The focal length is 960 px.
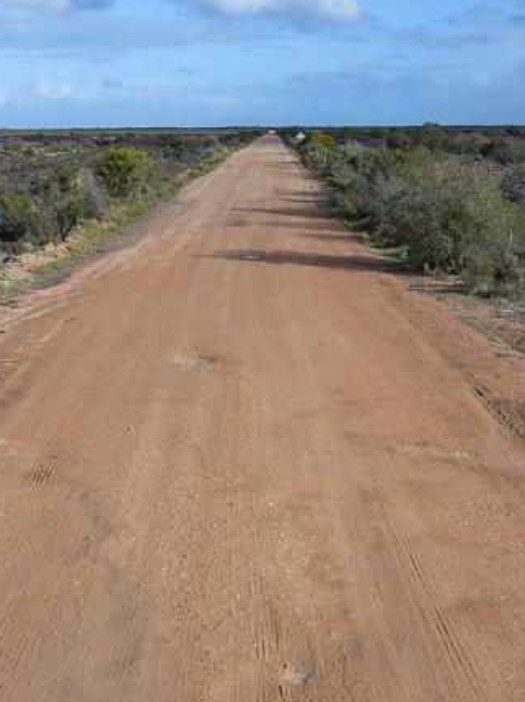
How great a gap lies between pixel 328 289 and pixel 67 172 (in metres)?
16.4

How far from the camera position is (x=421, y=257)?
21.5 meters

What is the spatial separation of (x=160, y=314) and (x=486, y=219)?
27.9 feet

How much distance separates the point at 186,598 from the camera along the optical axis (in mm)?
6185

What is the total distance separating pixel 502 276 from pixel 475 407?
10.4 m

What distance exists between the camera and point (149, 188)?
39465 mm

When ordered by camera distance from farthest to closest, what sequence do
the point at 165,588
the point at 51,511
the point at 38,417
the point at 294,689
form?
1. the point at 38,417
2. the point at 51,511
3. the point at 165,588
4. the point at 294,689

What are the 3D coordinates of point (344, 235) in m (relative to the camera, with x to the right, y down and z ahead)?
(2.32, -3.25, 27.63)

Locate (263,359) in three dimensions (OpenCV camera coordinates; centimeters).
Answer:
(1, 12, 1237)

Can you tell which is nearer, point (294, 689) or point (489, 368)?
point (294, 689)

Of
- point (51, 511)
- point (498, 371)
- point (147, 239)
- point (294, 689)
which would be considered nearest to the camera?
point (294, 689)

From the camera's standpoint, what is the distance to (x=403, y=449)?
9161mm

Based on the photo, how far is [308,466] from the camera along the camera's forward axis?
861 centimetres

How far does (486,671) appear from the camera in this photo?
5.48 metres

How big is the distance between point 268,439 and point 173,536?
2.36 metres

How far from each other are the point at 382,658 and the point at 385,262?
58.1ft

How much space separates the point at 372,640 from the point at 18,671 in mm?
2080

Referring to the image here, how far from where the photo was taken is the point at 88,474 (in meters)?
8.24

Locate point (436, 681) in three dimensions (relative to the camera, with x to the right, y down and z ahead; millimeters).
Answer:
(970, 1849, 5366)

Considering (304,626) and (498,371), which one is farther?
(498,371)

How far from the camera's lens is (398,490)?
8.12 m

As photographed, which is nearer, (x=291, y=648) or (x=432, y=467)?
(x=291, y=648)

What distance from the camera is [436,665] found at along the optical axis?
5.53 metres
